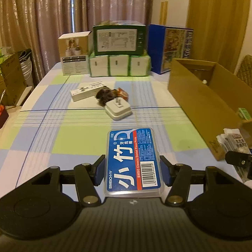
Query: Which is the closer of the two, the blue dental floss pick box @ x=133, y=158 or the long white box @ x=87, y=91? Use a full sentence.
Result: Of the blue dental floss pick box @ x=133, y=158 and the long white box @ x=87, y=91, the lower depth value goes to the blue dental floss pick box.
Query: Which is the closer of the two, the orange packet @ x=122, y=93 or the snack packet @ x=234, y=142? Use a full sentence.
Result: Of the orange packet @ x=122, y=93 and the snack packet @ x=234, y=142, the lower depth value goes to the snack packet.
Query: Which is the closer of the two, the white case @ x=118, y=109 or the surface at x=118, y=58? Use a full sentence.
Result: Of the white case @ x=118, y=109 and the surface at x=118, y=58, the lower depth value goes to the white case @ x=118, y=109.
Query: Which is the closer of the two, the surface at x=214, y=126 or the surface at x=33, y=73? Use a full sentence.
Result: Of the surface at x=214, y=126 and the surface at x=33, y=73, the lower depth value goes to the surface at x=214, y=126.
